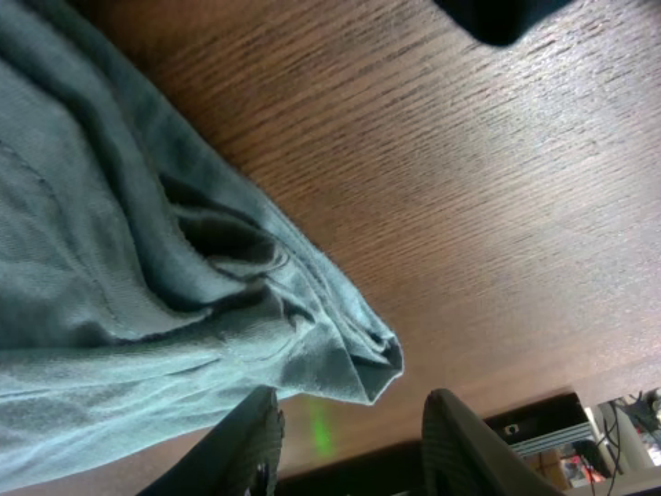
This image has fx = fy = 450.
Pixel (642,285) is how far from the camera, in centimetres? 18.3
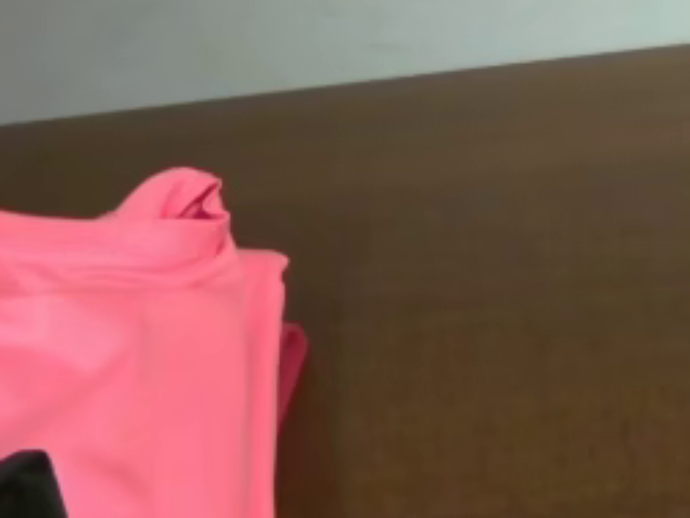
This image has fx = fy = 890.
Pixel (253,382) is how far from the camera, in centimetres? 33.5
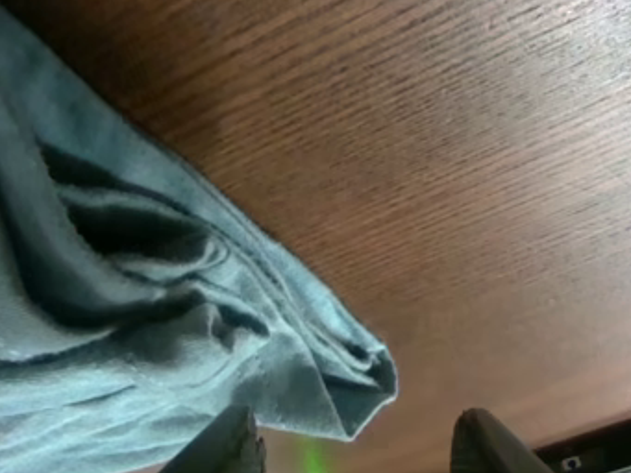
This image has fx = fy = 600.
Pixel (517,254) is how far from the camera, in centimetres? 15.1
